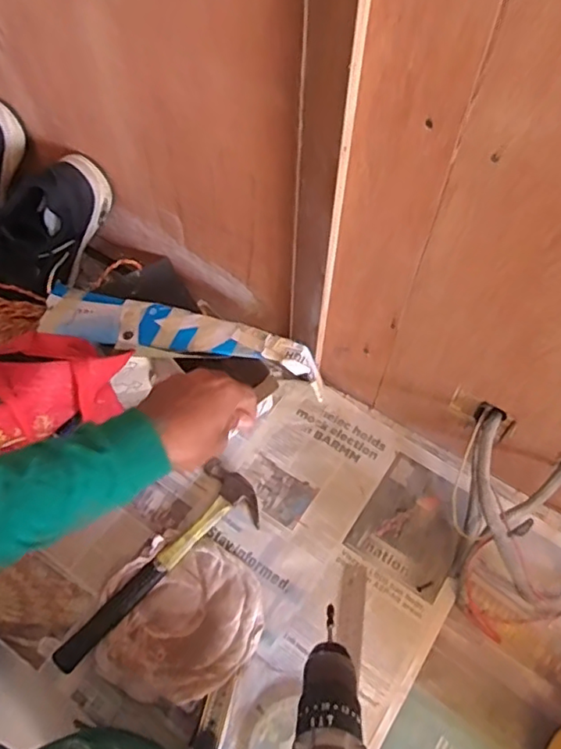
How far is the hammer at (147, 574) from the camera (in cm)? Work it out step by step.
Edge pixels: (239, 474), (68, 674)
Physical size parallel to the image plane ≈ 31.5 cm
Apparent size = √((239 - 68)² + (674 - 474)²) = 263 px
Focal length ≈ 580 px
Depth = focal length × physical size / apparent size = 580 × 31.5 / 263 = 69.5 cm
